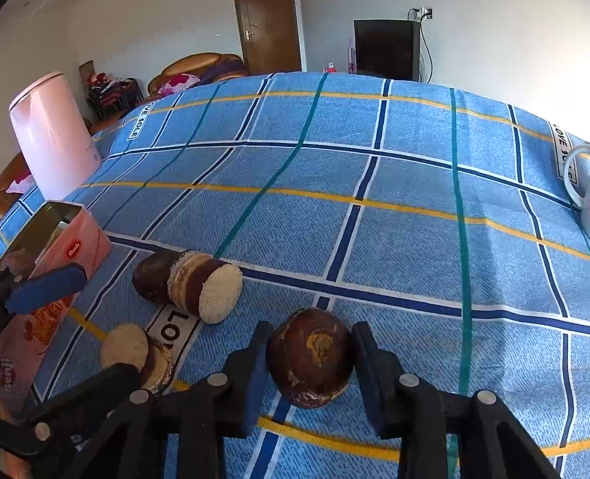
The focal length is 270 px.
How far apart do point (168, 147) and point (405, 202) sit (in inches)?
12.16

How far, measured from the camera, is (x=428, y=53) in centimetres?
110.1

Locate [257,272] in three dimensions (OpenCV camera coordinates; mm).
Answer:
(-23, 20, 160)

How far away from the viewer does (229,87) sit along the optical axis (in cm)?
32.8

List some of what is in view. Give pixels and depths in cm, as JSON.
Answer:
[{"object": "round brown passion fruit", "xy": [310, 357], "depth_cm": 9.4}, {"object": "blue checked tablecloth", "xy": [394, 230], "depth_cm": 16.9}]

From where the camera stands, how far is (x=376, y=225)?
0.17m

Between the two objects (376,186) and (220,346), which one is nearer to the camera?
(220,346)

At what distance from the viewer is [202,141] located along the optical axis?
30.8 centimetres

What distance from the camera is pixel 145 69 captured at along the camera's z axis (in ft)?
9.57

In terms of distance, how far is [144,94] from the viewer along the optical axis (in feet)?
10.38

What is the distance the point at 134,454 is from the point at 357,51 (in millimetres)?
2214

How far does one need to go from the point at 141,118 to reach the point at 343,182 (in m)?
0.39

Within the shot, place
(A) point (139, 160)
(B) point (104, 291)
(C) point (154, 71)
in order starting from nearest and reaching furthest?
(B) point (104, 291) < (A) point (139, 160) < (C) point (154, 71)

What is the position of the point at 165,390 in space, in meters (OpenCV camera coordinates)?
(-0.069, 0.077, 0.111)

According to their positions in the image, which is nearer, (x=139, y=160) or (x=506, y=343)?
(x=506, y=343)

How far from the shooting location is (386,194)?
0.646 ft

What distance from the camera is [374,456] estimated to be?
0.08 metres

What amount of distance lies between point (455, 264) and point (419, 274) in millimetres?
27
